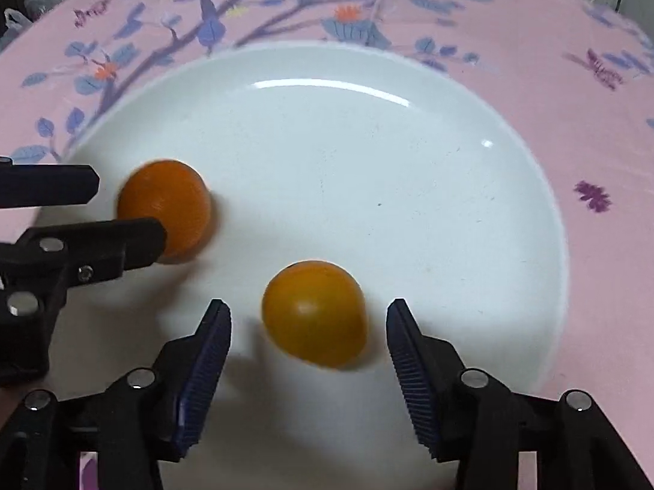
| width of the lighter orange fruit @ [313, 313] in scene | 0.04 meters |
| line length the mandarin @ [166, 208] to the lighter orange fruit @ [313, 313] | 0.08 meters |
